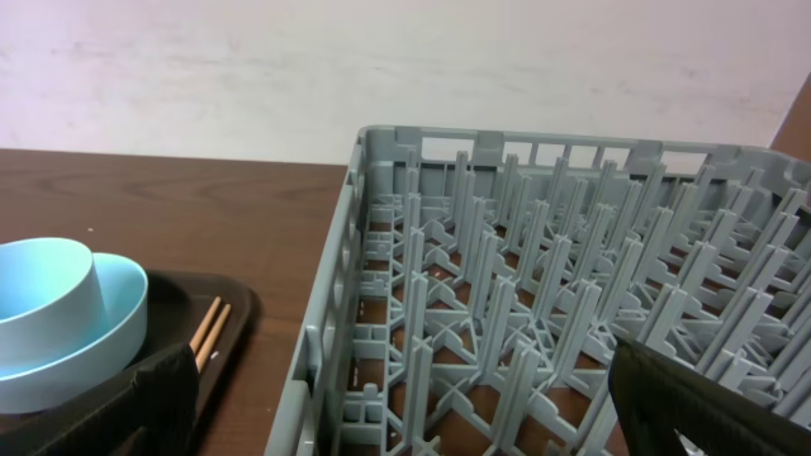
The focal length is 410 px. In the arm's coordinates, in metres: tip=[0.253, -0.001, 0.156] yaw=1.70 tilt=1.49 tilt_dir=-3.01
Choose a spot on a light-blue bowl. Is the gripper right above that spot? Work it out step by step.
Light-blue bowl: pixel (43, 386)
Where the gripper would land: below the picture
Gap right in the picture: about -0.199 m
Gap up in the picture: about 0.088 m
Picture right, in the arm's axes = (cos(yaw), sin(yaw)) = (cos(1.70), sin(1.70)) = (-0.129, 0.992)
Picture up, in the arm's axes = (-sin(yaw), cos(yaw)) = (-0.992, -0.129)
Move = gap right * picture right + gap up * picture up = -0.199 * (-0.129, 0.992) + 0.088 * (-0.992, -0.129) = (-0.062, -0.209) m
Goal = tip + move = (0.253, -0.001) + (-0.062, -0.209) = (0.191, -0.210) m
Distance to move = sqrt((-0.062)^2 + (-0.209)^2) = 0.218 m
Lined up (within 0.02 m)? 0.218 >= 0.02, so no
